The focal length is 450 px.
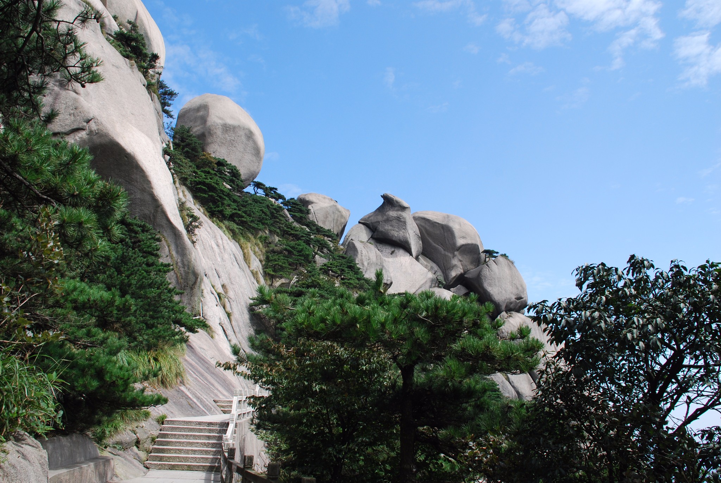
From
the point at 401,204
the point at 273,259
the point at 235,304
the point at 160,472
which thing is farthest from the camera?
the point at 401,204

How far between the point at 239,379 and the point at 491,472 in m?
11.8

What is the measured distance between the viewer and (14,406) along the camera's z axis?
10.3 feet

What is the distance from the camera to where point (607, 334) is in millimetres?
3791

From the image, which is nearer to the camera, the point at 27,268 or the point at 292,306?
the point at 27,268

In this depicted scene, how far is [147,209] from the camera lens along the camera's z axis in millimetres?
11797

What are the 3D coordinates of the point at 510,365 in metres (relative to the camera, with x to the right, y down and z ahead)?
(1.51, 1.25, 4.57)

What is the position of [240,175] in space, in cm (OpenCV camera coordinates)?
(-586, -323, 2214)

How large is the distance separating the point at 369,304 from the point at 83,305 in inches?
143

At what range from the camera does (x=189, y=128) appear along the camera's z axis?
21531 millimetres

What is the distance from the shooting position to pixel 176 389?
10359 millimetres

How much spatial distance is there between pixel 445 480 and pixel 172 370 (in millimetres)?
7320

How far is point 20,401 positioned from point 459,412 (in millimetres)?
4006

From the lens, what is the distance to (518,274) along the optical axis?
2964 cm

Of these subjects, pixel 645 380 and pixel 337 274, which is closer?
pixel 645 380

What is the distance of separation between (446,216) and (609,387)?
27.4 meters

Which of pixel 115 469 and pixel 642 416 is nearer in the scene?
pixel 642 416

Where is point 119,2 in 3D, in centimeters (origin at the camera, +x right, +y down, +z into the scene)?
(-914, -903, 1720)

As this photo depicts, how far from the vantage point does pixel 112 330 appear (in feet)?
23.9

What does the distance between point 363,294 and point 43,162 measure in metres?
3.28

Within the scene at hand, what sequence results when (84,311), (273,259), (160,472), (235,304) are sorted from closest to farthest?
(84,311) → (160,472) → (235,304) → (273,259)

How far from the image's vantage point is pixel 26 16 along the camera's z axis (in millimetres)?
4484

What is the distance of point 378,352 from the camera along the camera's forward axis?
5289 mm
